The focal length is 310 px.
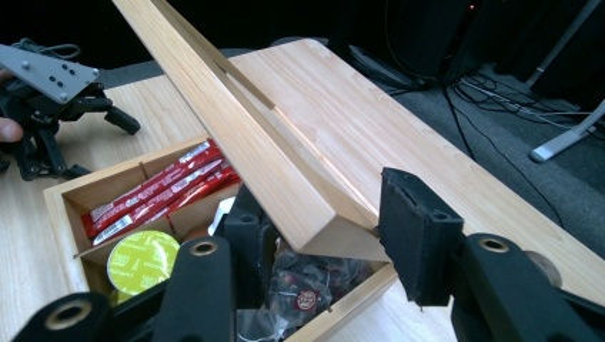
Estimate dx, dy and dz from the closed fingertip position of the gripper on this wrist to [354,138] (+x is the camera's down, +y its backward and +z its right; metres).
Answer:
(-0.054, -0.348, 0.069)

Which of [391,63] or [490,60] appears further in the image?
[490,60]

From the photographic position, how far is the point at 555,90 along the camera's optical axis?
1.760 metres

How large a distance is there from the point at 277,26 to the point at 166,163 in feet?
4.644

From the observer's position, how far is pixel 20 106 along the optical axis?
302 mm

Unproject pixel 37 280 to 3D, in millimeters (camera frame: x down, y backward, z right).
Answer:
(103, -289, -248)

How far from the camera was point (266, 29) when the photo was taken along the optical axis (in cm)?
153.1

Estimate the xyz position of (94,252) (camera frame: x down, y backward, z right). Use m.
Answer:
(0.064, -0.241, -0.162)

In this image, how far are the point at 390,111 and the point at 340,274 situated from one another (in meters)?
0.330

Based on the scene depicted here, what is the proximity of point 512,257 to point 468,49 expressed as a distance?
1800 millimetres

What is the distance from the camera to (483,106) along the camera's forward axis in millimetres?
1708

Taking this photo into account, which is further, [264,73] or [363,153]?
[264,73]

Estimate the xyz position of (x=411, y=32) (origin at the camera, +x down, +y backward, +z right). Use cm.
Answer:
(-67.4, -149.6, 53.2)

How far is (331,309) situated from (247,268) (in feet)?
0.585

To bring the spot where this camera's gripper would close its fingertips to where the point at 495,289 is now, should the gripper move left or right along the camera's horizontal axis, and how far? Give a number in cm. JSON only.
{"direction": "right", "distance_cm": 2.5}

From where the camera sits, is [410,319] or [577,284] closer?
[410,319]

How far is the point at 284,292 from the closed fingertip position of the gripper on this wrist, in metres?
0.180

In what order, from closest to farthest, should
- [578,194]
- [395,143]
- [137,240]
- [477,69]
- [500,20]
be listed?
[137,240] → [395,143] → [578,194] → [500,20] → [477,69]

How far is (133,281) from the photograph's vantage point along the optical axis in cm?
23.1

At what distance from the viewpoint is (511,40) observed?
1.809 meters

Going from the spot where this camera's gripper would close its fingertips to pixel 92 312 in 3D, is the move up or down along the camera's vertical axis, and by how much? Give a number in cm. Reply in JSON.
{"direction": "down", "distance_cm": 1.7}

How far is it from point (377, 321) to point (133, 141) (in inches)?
14.43

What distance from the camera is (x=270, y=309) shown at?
0.813 ft

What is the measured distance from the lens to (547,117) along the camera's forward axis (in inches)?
66.01

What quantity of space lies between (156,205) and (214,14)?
51.61 inches

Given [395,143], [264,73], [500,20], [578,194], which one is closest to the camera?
[395,143]

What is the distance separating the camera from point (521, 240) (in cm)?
37.8
